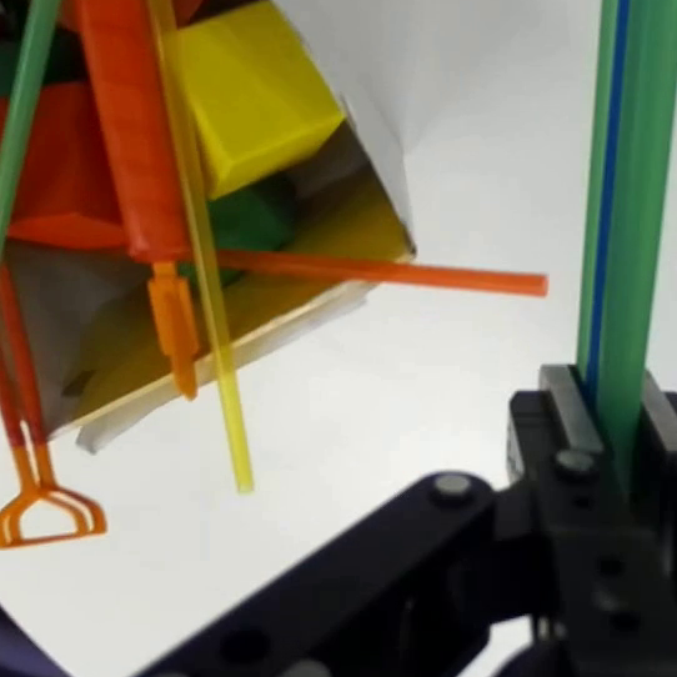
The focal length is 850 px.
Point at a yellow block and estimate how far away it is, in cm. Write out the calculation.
Location: (254, 96)
Edge pixels: (194, 114), (316, 70)
Size in the image = sqrt((316 - 194)^2 + (114 - 70)^2) = 130 px
Actual size: about 4.6 cm
Depth = focal length * actual size / size in the image = 850 * 4.6 / 130 = 30.1 cm
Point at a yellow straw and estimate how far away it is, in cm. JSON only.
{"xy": [225, 382], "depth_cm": 33.2}
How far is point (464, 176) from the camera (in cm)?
40.5
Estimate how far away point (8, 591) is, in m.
0.541
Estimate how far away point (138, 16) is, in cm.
27.4
